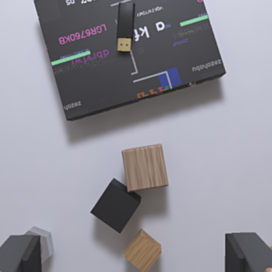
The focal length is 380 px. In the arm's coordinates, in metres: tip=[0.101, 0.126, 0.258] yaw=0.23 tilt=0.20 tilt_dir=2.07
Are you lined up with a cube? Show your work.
Cube: pixel (145, 168)
Going straight down, the gripper lands at: (143, 182)
Gap right in the picture ≈ 0.001 m
Gap up in the picture ≈ 0.013 m
Picture right, in the arm's axes = (cos(yaw), sin(yaw)) = (cos(0.23), sin(0.23)) = (0.974, 0.228)
Picture up, in the arm's axes = (-sin(yaw), cos(yaw)) = (-0.228, 0.974)
Move = gap right · picture right + gap up · picture up = 0.001 · (0.974, 0.228) + 0.013 · (-0.228, 0.974) = (-0.002, 0.013) m
Goal = tip + move = (0.101, 0.126) + (-0.002, 0.013) = (0.099, 0.139) m
Length of the move = √((-0.002)² + 0.013²) = 0.013 m
Lined up (within 0.02 m)? 0.013 < 0.02, so yes
